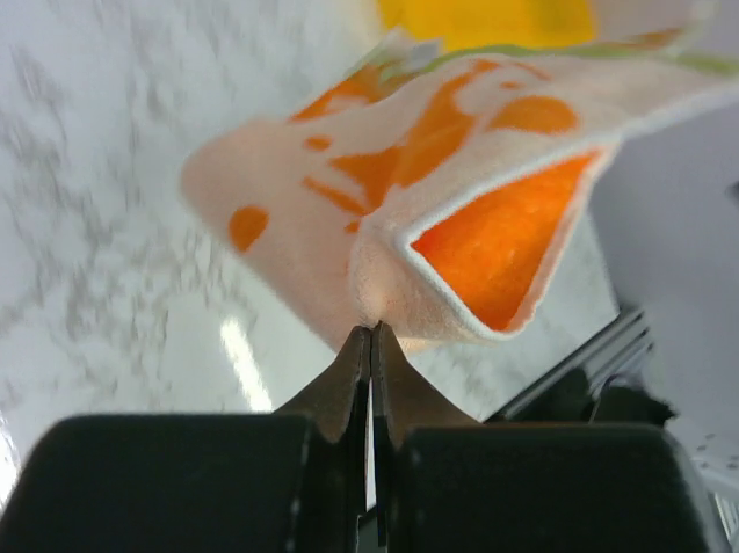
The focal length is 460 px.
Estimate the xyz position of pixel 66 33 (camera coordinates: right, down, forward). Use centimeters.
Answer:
(-24.5, -19.7, 36.7)

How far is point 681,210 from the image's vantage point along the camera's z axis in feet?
2.243

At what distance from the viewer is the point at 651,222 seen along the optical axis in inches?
28.38

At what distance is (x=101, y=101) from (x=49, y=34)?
5.9 centimetres

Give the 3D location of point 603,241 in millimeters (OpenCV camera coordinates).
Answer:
(413, -61, 792)

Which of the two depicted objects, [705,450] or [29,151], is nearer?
[29,151]

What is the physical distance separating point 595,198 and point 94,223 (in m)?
0.744

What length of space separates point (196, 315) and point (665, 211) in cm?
69.9

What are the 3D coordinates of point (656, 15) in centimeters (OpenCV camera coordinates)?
(40.5, -36.9, 63.1)

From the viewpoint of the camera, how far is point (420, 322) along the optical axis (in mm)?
149

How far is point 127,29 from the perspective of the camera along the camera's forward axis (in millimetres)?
392

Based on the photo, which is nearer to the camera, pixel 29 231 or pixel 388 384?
pixel 388 384

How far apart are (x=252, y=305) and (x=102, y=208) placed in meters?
0.146

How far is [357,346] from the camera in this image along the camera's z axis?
12.1 cm

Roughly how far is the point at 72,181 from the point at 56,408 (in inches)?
6.87

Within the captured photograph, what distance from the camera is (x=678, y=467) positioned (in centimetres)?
3.3

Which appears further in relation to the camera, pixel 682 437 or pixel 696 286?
pixel 696 286

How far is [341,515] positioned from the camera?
0.062 metres

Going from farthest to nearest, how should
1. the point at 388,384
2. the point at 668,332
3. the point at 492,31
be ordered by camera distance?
the point at 668,332, the point at 492,31, the point at 388,384

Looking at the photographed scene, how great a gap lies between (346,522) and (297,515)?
35 mm

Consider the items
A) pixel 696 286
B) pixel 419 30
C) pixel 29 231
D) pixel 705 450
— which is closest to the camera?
pixel 29 231

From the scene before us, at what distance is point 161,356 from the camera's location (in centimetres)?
37.8

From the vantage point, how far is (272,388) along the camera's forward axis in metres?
0.424
